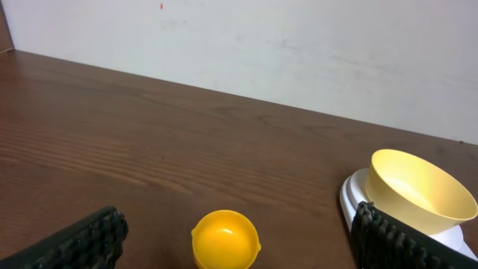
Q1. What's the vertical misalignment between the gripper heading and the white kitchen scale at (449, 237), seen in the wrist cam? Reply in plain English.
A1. On the wrist cam picture, the white kitchen scale at (449, 237) is away from where the fingers aim, vertically, by 16.6 cm down.

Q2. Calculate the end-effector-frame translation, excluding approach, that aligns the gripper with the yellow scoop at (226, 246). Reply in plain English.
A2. Before approaching the yellow scoop at (226, 246), the arm must first move 1.4 cm left and 14.3 cm down.

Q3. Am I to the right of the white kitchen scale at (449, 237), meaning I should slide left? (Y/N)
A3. N

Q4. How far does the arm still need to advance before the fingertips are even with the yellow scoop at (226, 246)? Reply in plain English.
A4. Depth-wise, along the approach, the yellow scoop at (226, 246) lies in front of the fingers by 10.5 cm.

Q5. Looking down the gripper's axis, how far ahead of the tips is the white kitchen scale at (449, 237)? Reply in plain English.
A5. The along-axis distance from the fingertips to the white kitchen scale at (449, 237) works out to 13.4 cm.

